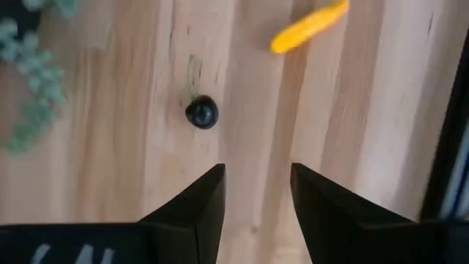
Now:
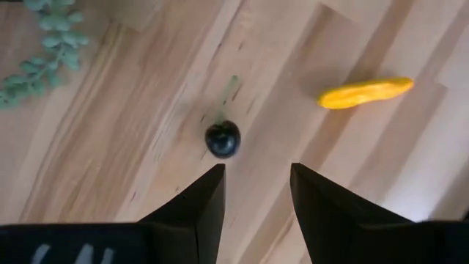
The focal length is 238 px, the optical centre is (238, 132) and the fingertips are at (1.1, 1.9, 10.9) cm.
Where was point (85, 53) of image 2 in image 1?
[66, 84]
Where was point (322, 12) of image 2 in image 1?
out of view
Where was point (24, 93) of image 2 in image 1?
[31, 134]
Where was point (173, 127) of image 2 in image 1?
[159, 120]
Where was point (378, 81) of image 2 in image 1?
[317, 9]
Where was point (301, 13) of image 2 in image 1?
out of view
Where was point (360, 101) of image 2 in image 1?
[308, 34]
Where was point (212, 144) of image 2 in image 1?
[194, 119]
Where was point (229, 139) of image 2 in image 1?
[206, 109]
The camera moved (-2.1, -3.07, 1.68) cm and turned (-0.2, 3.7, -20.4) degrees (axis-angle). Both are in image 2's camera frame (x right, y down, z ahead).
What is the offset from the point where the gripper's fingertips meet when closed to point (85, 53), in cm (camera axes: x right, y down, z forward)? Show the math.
Same point in image 1: (66, 84)
Lens distortion: small
Without the rotation = (66, 84) rotated by (0.2, -3.7, 20.4) degrees = (71, 18)
Disparity in y = 18 − 53 = -35 px
Pixels from centre = 18 − 132 = -114 px
Depth = (focal length × move down − pixels from centre × move ahead) ÷ disparity = (238 × (-3.07) − (-114) × 1.68) ÷ (-35) = (-730.66 − (-191.52)) ÷ (-35) = -539.14 ÷ (-35) = 15.4 cm
Right of the camera ≈ -10.1 cm
Down from the camera ≈ -5.2 cm
Offset = (right, down, depth) − fingertips = (-10.1, -5.2, 15.4) − (1.1, 1.9, 10.9) = (-11.2, -7.1, 4.5) cm
Would the fingertips close on that exact spot? no
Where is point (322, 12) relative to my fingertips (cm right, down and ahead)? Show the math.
Same point in image 1: out of view, so can't triangulate
Depth by eye ≈ 15.8 cm
Right of the camera = (x − centre x) × depth ÷ focal length = (322 − 238) × 15.8 ÷ 238 = 5.6 cm
Down from the camera = (y − centre y) × depth ÷ focal length = (12 − 132) × 15.8 ÷ 238 = -8.0 cm
Offset = (right, down, depth) − fingertips = (5.6, -8.0, 15.8) − (1.1, 1.9, 10.9) = (4.5, -9.9, 4.9) cm
Would the fingertips close on that exact spot? no
